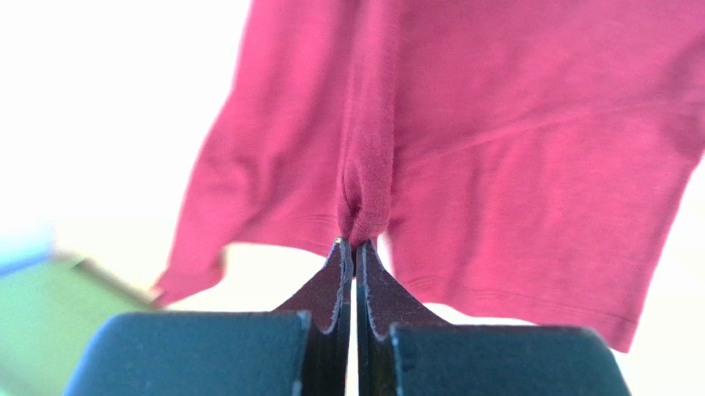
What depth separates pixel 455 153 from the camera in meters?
0.266

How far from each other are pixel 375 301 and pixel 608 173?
0.225 meters

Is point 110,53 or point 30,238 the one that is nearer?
point 110,53

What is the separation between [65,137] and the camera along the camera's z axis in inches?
16.80

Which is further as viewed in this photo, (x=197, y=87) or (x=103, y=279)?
(x=103, y=279)

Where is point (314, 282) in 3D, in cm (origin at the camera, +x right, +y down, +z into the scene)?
(-1.1, 2.1, 9.5)

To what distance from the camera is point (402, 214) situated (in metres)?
0.295

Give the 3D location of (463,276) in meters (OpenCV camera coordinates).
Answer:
(0.087, 0.061, 0.294)

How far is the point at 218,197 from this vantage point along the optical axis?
13.73 inches

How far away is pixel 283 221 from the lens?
13.34 inches

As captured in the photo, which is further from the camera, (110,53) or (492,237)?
(110,53)

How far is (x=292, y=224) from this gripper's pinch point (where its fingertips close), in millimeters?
197

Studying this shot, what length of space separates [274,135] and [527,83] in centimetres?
19.8

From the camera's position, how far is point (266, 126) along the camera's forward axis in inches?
12.07

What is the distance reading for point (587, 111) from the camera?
22.7 centimetres

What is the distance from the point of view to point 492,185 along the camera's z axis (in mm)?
263

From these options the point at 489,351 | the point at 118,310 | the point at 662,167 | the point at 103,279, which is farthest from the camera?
the point at 103,279

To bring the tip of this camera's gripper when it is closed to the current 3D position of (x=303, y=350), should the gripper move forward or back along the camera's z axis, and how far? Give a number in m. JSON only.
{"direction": "back", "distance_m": 0.117}

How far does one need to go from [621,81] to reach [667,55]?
0.024 metres

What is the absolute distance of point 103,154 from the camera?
16.21 inches

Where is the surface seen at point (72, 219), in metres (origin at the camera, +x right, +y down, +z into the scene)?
(-0.385, 0.024, 0.477)

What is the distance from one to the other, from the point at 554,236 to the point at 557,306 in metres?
0.058

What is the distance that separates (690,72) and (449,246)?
182 millimetres

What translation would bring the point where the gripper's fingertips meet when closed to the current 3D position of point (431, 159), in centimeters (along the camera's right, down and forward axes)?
(5.7, -5.1, 12.3)

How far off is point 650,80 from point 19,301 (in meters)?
0.592

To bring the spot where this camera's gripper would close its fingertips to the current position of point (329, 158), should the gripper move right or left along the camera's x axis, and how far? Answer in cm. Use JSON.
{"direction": "left", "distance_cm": 2.3}

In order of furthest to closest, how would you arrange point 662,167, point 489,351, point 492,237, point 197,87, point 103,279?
point 103,279, point 197,87, point 492,237, point 662,167, point 489,351
